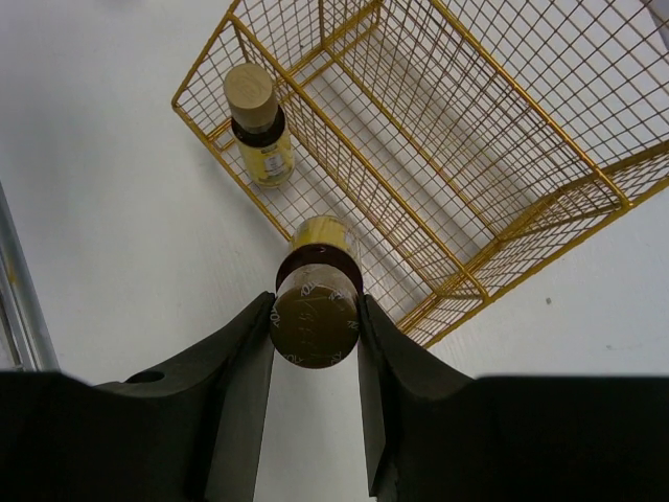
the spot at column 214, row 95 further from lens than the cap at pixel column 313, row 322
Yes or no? Yes.
